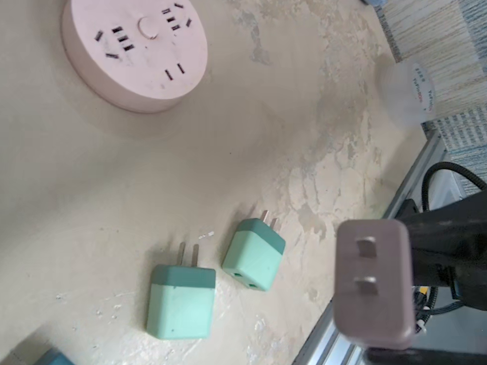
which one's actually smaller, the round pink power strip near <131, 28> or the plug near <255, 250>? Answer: The plug.
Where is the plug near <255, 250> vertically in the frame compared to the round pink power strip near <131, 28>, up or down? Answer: Down.
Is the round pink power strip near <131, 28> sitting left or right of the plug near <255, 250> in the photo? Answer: Left.
